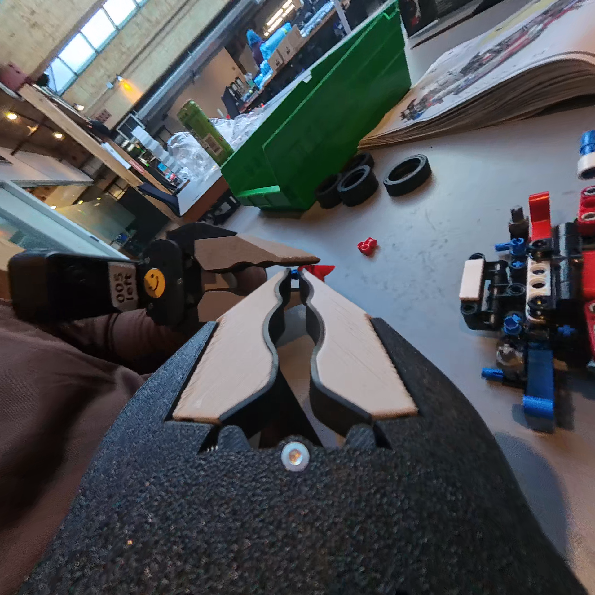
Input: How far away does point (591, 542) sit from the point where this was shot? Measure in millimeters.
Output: It's roughly 80 mm from the lens.
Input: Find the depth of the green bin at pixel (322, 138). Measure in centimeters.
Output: It's roughly 33.7 cm from the lens.
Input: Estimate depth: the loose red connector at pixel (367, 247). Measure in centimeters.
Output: It's roughly 22.8 cm from the lens.
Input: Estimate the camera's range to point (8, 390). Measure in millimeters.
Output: Close to 189 mm.
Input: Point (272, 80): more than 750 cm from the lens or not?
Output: no
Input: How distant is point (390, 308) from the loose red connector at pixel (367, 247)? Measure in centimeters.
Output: Looks like 7.2 cm.
